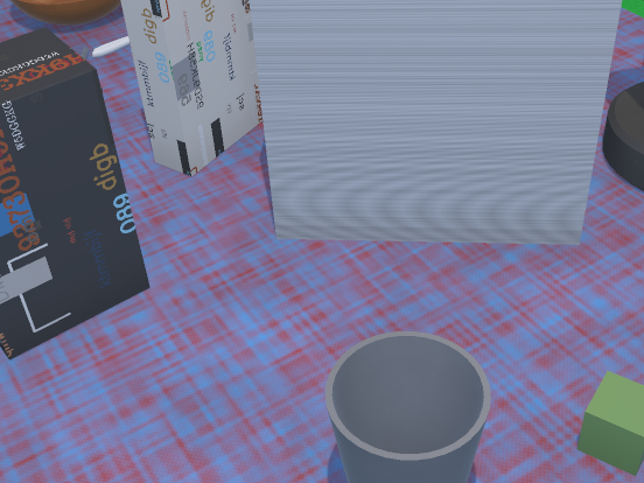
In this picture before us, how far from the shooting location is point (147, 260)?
1.951 feet

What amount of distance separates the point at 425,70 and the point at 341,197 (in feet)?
0.350

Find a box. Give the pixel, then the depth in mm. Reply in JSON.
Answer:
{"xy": [22, 184], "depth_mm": 478}

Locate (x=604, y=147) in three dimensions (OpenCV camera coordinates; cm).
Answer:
(20.5, -6.8, 64.7)

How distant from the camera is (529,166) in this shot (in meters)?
0.547

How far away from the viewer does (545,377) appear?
0.501 metres

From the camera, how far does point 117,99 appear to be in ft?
2.466

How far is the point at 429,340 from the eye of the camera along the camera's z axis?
411 millimetres

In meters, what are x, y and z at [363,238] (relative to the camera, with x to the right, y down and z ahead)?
(0.028, -0.002, 0.597)

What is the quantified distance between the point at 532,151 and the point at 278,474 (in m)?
0.242

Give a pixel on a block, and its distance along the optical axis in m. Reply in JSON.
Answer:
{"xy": [621, 422], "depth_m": 0.437}

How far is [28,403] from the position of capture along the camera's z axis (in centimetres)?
50.8

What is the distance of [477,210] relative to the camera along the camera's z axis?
1.880 ft

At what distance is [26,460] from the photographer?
47.8cm
